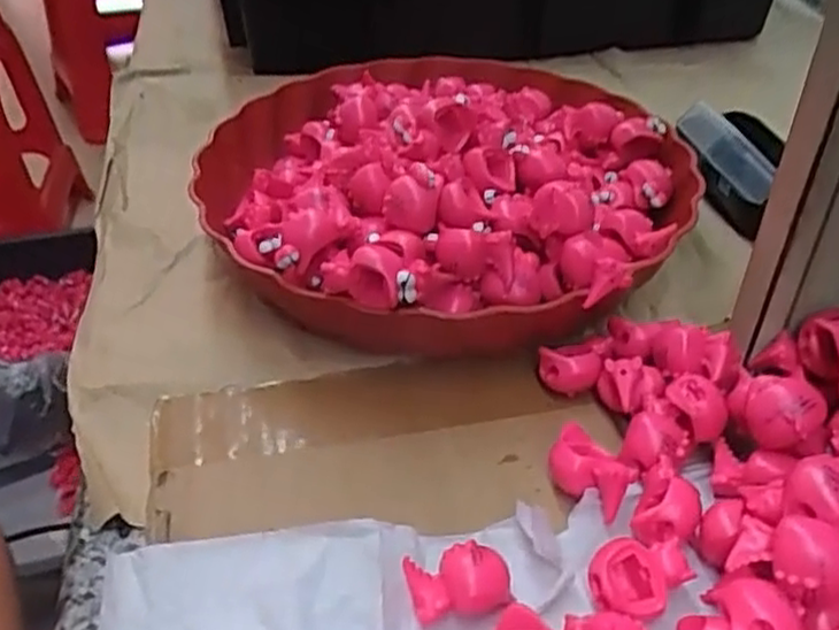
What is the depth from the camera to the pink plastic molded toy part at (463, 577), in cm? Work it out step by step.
Edges: (409, 594), (507, 567)
True size across the line of sight ≈ 3.2 cm
Size in pixels = √((507 - 409)² + (594 - 567)²) = 102 px
Focal length ≈ 810 px
Depth = focal length × true size / size in pixels = 810 × 3.2 / 102 = 25.4 cm
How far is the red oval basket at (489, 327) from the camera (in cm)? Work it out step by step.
Edges: (190, 190), (705, 190)
True size across the line of sight ≈ 25.5 cm
Size in pixels = 705 - 190 = 515 px
Depth = focal length × true size / size in pixels = 810 × 25.5 / 515 = 40.1 cm
